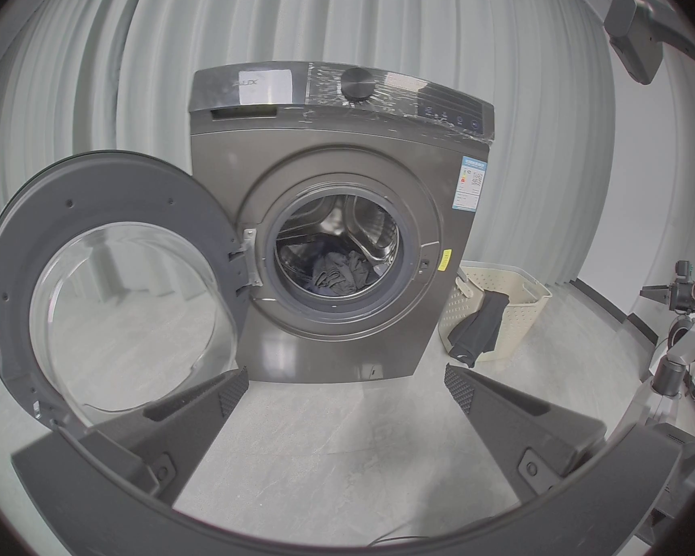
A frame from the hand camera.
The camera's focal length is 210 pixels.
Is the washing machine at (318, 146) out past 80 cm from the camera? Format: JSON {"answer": false}
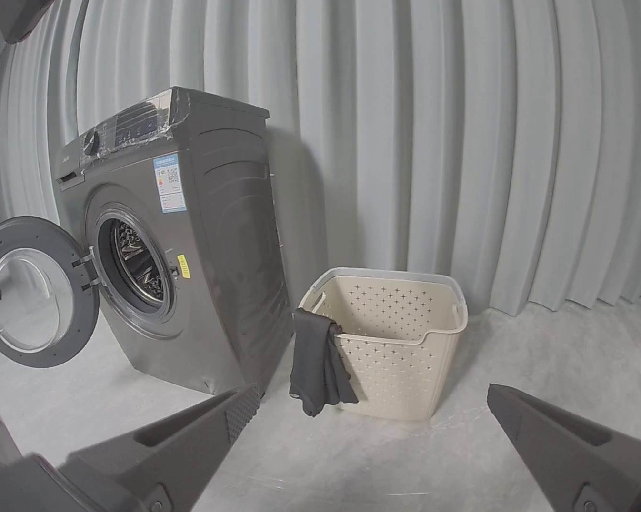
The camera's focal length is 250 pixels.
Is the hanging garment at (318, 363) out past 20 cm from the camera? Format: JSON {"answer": true}
